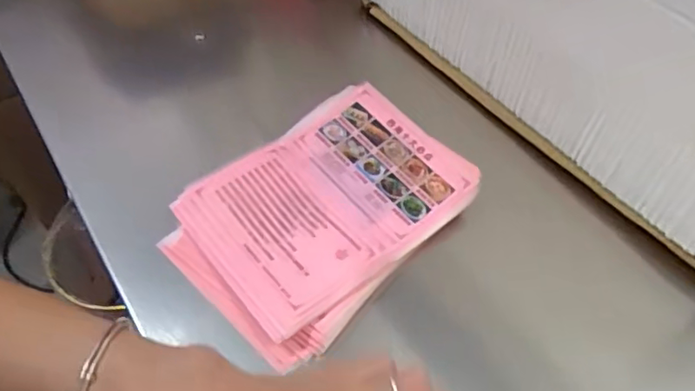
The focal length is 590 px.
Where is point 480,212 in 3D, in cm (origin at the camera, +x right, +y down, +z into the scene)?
(11.9, 1.5, 52.5)

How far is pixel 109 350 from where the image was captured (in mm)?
305

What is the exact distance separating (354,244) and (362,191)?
0.144 ft

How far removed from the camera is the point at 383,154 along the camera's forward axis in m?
0.422

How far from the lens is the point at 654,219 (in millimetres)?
392

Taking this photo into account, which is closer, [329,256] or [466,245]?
[329,256]

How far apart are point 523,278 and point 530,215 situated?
0.057 m

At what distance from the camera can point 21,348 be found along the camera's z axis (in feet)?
1.029

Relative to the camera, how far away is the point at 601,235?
441 mm

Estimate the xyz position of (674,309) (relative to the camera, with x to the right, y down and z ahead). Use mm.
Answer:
(229, 80, 413)

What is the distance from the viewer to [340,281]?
1.176 feet

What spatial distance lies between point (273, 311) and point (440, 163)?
15.8 cm

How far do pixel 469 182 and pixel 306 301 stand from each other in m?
0.141

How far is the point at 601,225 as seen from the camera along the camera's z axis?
43.8 cm

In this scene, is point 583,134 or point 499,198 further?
point 499,198

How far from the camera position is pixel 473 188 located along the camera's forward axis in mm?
402

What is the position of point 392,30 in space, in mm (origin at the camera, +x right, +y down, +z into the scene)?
(40, -146, 521)

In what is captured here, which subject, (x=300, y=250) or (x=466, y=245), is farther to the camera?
(x=466, y=245)

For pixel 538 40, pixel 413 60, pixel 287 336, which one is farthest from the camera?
pixel 413 60

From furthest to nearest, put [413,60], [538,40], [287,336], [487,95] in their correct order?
[413,60]
[487,95]
[538,40]
[287,336]

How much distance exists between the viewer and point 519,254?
50.4 cm

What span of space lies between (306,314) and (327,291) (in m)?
0.019

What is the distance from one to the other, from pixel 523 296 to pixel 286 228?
0.771 ft
